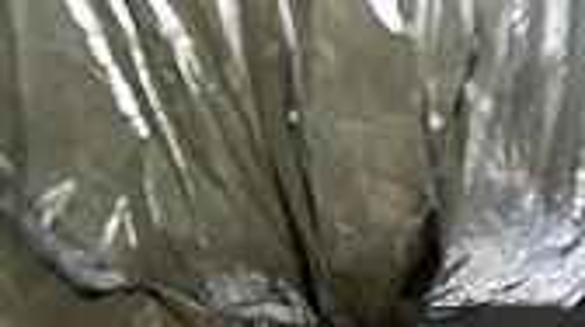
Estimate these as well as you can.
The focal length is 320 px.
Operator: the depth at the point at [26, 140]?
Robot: 13.8 centimeters.
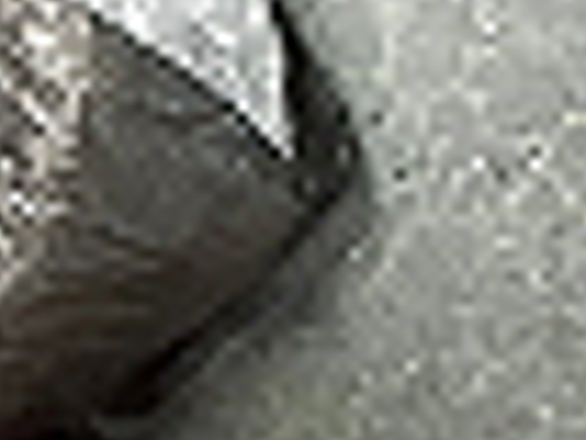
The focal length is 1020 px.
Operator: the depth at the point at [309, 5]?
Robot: 47.4 centimeters.
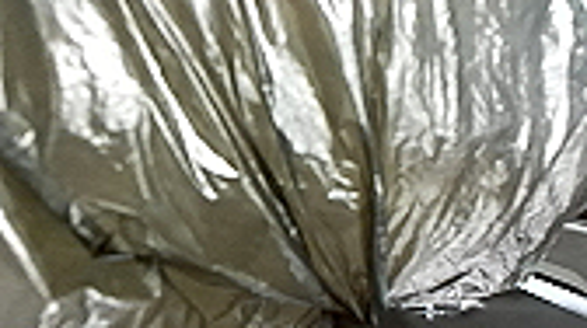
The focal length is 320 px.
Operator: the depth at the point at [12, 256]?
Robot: 10.3 centimeters.
